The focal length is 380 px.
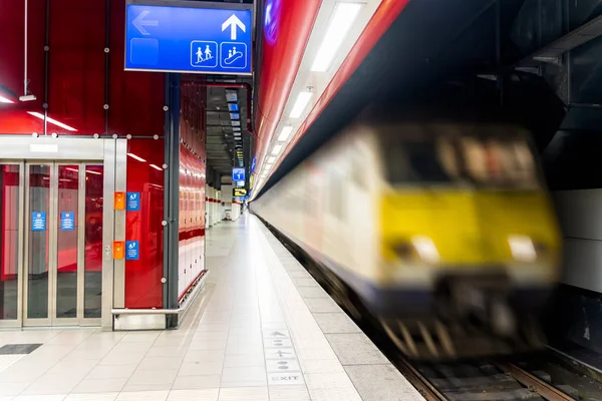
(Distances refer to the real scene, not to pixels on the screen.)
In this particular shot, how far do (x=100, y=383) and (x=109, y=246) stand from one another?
1.49 metres

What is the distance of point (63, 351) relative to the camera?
329 centimetres

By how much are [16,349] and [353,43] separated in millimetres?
3726

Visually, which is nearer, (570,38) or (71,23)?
(570,38)

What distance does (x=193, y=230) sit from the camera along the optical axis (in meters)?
5.00

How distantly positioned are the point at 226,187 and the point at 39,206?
2969cm

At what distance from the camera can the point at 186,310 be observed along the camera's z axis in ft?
14.3

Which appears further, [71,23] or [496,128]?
[71,23]

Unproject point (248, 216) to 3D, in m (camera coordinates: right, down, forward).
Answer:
(-7.28, 2.15, 53.16)

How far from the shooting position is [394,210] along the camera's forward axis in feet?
9.46

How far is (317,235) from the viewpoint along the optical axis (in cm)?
531

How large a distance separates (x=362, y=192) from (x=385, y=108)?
0.72 m

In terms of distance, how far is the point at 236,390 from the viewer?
2582 mm

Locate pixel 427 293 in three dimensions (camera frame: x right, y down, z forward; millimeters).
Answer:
(966, 706, 2930)

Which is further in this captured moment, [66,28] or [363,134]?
[66,28]

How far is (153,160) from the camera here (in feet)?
12.7

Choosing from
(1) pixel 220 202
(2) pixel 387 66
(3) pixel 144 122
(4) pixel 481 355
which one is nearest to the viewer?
(2) pixel 387 66

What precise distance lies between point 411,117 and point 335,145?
4.40 feet

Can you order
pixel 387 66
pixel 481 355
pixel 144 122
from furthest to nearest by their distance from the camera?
pixel 144 122
pixel 481 355
pixel 387 66

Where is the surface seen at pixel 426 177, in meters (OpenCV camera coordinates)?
(0.98, -0.17, 2.98)

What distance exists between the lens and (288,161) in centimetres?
791

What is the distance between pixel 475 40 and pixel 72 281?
15.1 feet

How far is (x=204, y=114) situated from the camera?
6145 mm
